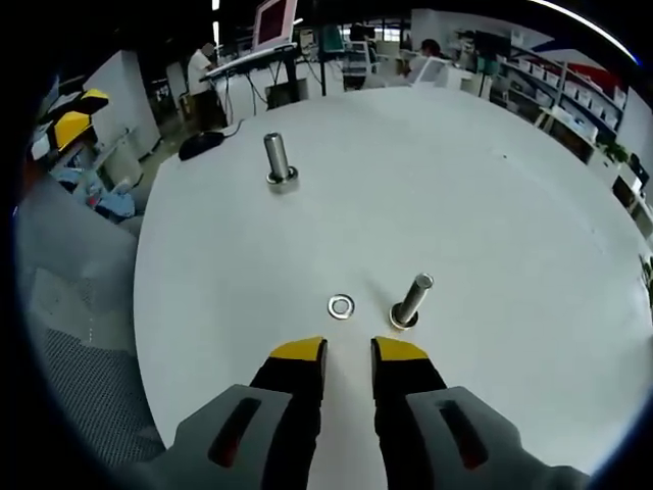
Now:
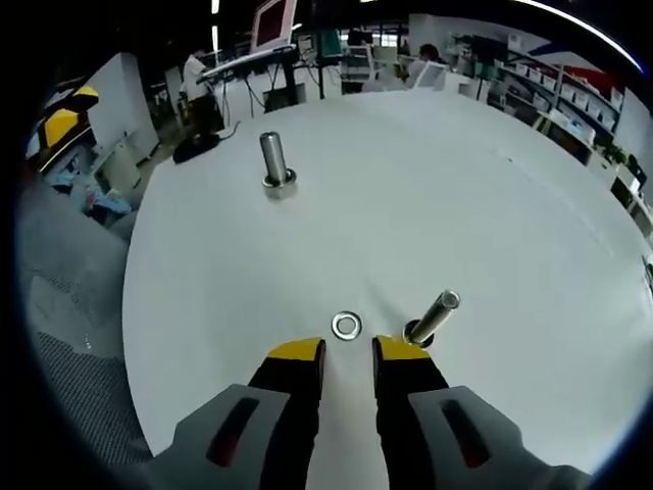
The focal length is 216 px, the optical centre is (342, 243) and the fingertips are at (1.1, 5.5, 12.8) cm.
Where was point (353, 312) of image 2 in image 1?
[348, 295]
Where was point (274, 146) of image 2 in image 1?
[277, 146]
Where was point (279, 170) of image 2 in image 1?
[282, 169]
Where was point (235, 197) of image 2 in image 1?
[240, 193]
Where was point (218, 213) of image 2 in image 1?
[225, 209]
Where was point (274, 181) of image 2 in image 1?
[278, 178]
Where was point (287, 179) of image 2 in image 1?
[289, 176]
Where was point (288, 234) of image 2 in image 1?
[290, 226]
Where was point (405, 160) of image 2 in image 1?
[402, 159]
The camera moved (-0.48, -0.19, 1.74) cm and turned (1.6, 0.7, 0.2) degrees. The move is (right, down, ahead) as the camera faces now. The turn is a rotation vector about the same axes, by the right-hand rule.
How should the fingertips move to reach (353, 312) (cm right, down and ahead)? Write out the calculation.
Same point in image 1: (348, 295)
Lens distortion: small
With the camera's turn undone = (348, 295) rotated by (-1.6, -0.7, -0.2) degrees = (346, 301)
Parallax in y = 301 − 312 = -11 px
Pixels from centre = 301 − 243 = 58 px
Depth = (focal length × move down − pixels from centre × move ahead) / parallax = (216 × (-0.19) − 58 × 1.74) / (-11) = (-41.04 − 100.92) / (-11) = -141.96 / (-11) = 12.9 cm
Right of the camera ≈ 0.7 cm
Down from the camera ≈ 4.3 cm
Offset = (right, down, depth) − fingertips = (0.7, 4.3, 12.9) − (1.1, 5.5, 12.8) = (-0.4, -1.2, 0.1) cm
Between the fingers? maybe
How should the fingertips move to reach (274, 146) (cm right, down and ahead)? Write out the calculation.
Same point in image 1: (277, 146)
Lens distortion: too large to triangulate
Estimated depth ≈ 17.9 cm
Right of the camera ≈ -6.2 cm
Down from the camera ≈ -9.0 cm
Offset = (right, down, depth) − fingertips = (-6.2, -9.0, 17.9) − (1.1, 5.5, 12.8) = (-7.3, -14.5, 5.1) cm
Between the fingers? no
